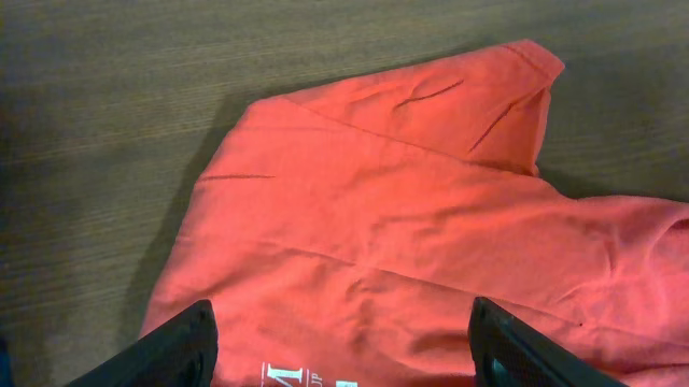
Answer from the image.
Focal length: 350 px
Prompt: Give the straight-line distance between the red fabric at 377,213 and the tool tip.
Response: Approx. 164 mm

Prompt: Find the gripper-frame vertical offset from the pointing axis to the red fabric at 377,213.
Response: Down: 53 mm

